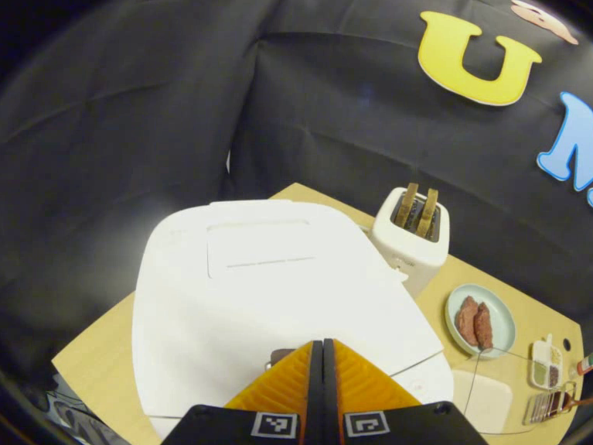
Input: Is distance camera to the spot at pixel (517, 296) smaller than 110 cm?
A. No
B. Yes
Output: B.
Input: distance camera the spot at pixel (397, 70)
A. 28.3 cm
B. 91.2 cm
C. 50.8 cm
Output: C.
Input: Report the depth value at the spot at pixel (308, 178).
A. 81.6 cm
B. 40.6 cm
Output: A.
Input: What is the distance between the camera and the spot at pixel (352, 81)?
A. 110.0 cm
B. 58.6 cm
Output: B.
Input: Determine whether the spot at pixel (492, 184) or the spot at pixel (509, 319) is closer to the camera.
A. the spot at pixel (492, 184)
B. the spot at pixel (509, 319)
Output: B.
